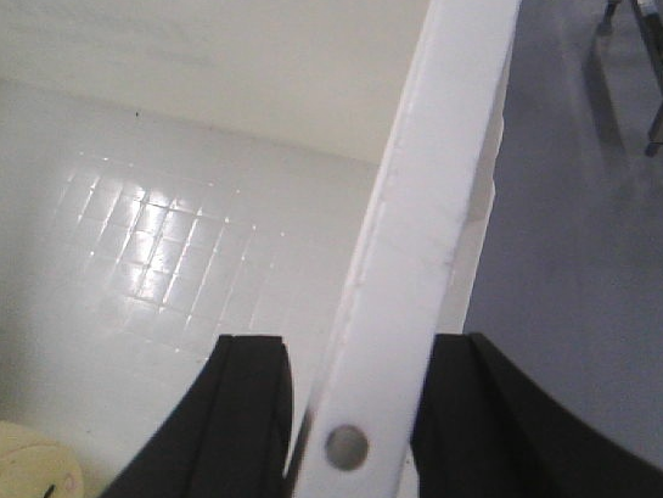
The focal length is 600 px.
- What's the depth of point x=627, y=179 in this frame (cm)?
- The depth is 144.8 centimetres.
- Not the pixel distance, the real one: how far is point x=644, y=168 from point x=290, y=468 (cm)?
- It's about 159.0 centimetres.
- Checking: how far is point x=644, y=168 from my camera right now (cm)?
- The camera is 145.8 centimetres from point x=644, y=168.
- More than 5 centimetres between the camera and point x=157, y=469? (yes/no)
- Yes.
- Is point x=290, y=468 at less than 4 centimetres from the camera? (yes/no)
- No.
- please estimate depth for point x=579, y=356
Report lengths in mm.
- The depth is 1160 millimetres.
